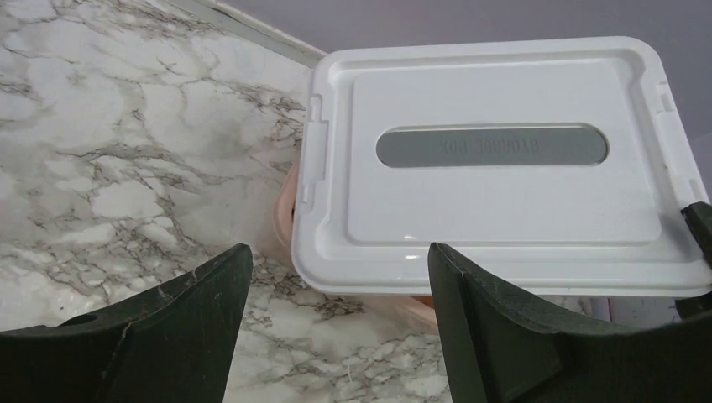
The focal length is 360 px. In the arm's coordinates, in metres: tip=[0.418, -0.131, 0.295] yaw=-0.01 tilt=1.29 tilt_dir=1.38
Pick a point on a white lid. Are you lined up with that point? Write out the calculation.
White lid: at (572, 227)
Going straight down, the gripper lands at: (205, 306)
Gap right in the picture ≈ 0.175 m
Gap up in the picture ≈ 0.037 m
Picture right, in the arm's axes = (cos(yaw), sin(yaw)) = (cos(-0.01), sin(-0.01)) = (1.000, -0.010)
Picture up, in the arm's axes = (-sin(yaw), cos(yaw)) = (0.010, 1.000)
Move = gap right × picture right + gap up × picture up = 0.175 × (1.000, -0.010) + 0.037 × (0.010, 1.000) = (0.175, 0.035) m
New position = tip + move = (0.418, -0.131) + (0.175, 0.035) = (0.593, -0.096) m
Length of the move = √(0.175² + 0.035²) = 0.178 m
Lined up (within 0.02 m)? 0.178 ≥ 0.02, so no
